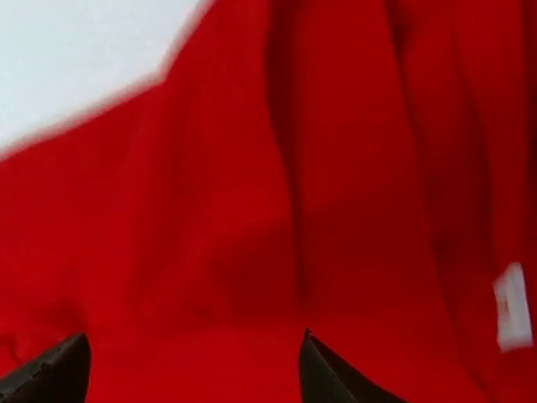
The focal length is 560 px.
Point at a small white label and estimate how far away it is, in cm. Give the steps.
Location: (512, 307)
Endpoints: (510, 265), (516, 348)
Size in pixels = √((516 - 510)² + (348 - 265)²) = 83 px
Actual size ≈ 2.7 cm
Depth = focal length · actual size / size in pixels = 560 · 2.7 / 83 = 18.2 cm
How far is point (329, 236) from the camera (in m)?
0.18
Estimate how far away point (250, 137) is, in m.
0.19
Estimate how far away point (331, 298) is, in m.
0.19
